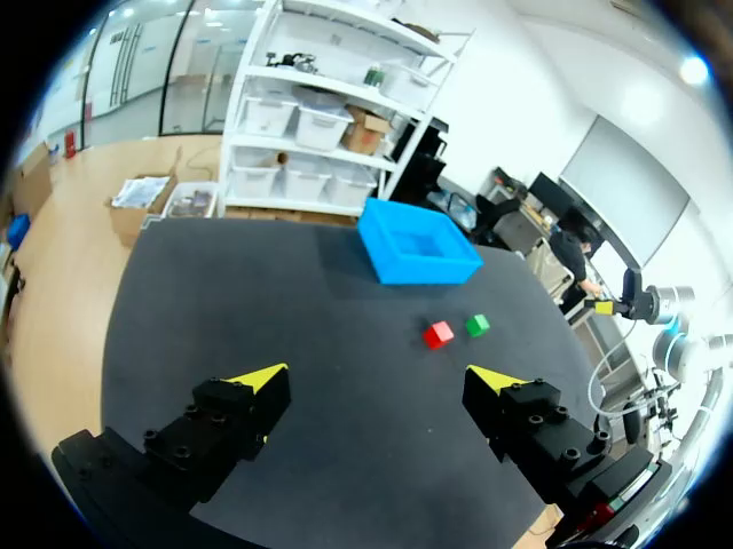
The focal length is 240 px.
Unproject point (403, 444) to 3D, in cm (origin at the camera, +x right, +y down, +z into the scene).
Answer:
(3.2, 19.6, 23.8)

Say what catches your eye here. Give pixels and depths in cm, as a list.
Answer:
- green cube (478, 326): 40.7 cm
- blue plastic box (418, 269): 41.4 cm
- red cube (438, 334): 34.7 cm

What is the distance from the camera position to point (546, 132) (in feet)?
6.464

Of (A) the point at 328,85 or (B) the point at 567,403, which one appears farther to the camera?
(A) the point at 328,85

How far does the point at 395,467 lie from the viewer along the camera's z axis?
214 mm

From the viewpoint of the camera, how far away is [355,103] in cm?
143.2

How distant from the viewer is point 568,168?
237.4 cm

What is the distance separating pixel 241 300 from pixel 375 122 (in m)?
1.318

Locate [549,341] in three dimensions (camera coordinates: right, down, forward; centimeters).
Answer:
(48.5, 17.3, 54.0)

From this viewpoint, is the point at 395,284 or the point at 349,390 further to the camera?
the point at 395,284

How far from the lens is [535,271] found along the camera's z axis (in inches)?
66.68

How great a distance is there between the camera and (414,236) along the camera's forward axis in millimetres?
569

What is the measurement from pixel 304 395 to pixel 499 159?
9.371 ft

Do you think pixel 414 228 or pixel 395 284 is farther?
pixel 414 228

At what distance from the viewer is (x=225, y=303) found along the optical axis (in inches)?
10.24

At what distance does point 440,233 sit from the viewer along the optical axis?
0.575 m

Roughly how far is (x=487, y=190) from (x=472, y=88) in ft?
4.153

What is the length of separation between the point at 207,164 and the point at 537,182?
381.4 centimetres
